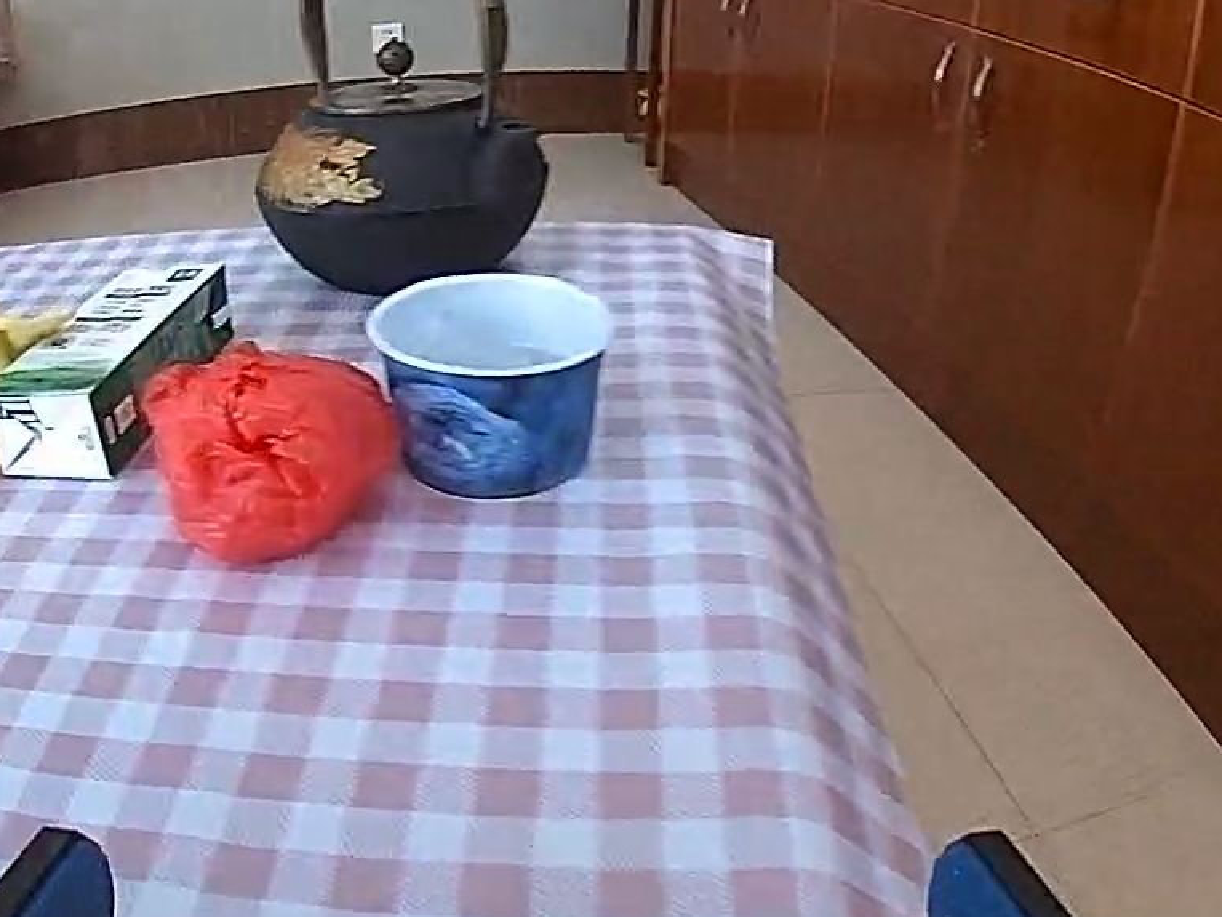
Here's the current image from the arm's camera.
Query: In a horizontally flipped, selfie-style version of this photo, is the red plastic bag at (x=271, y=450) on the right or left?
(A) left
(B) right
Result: B
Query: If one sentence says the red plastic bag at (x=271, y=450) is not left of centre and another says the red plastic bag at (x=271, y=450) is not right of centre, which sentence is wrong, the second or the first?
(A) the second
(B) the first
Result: B
